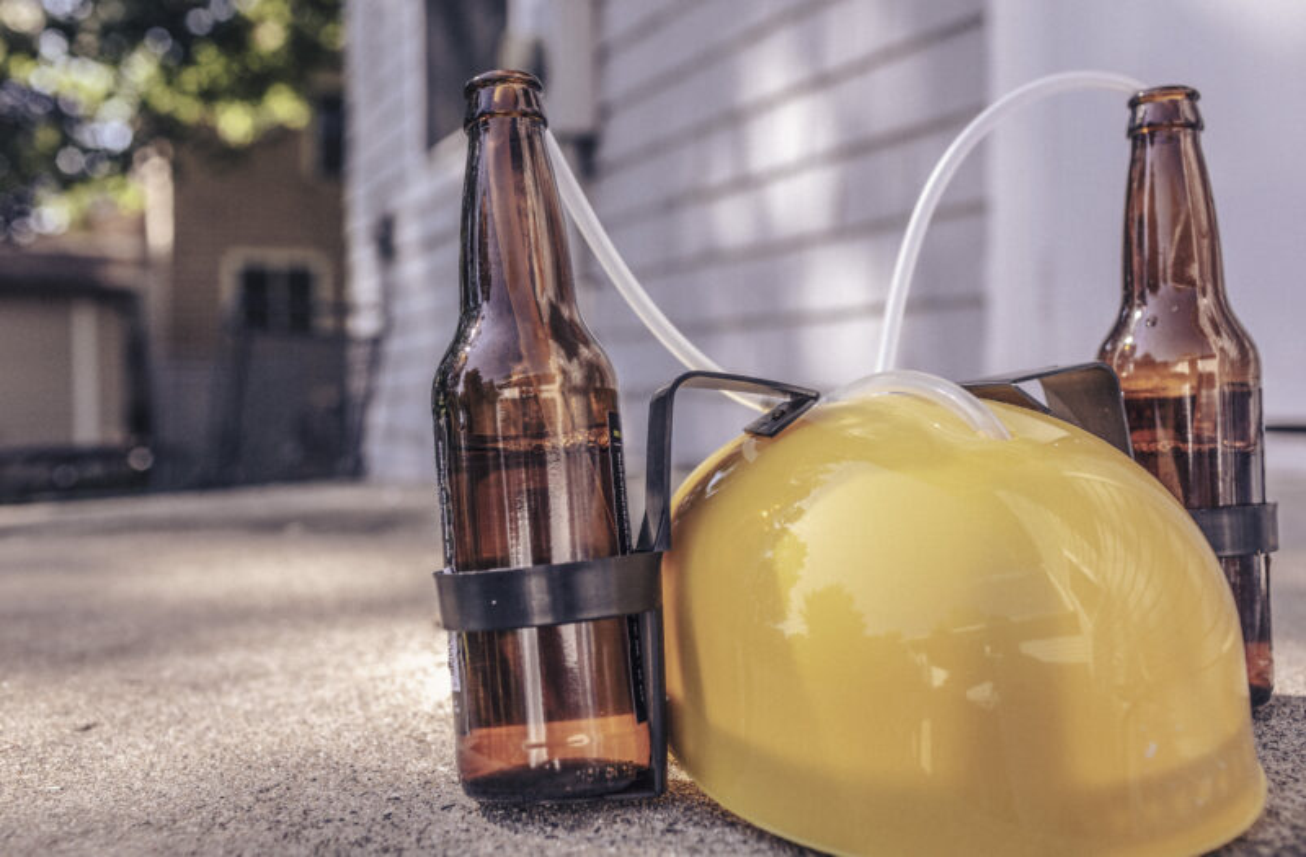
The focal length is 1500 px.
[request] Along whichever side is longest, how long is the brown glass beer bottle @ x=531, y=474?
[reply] Roughly 236 mm
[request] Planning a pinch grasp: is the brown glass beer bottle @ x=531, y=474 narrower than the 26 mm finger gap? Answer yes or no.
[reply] No
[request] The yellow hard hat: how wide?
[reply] Roughly 180 mm
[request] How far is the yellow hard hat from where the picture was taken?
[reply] Roughly 434 mm
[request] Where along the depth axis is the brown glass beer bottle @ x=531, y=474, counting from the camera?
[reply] Roughly 480 mm
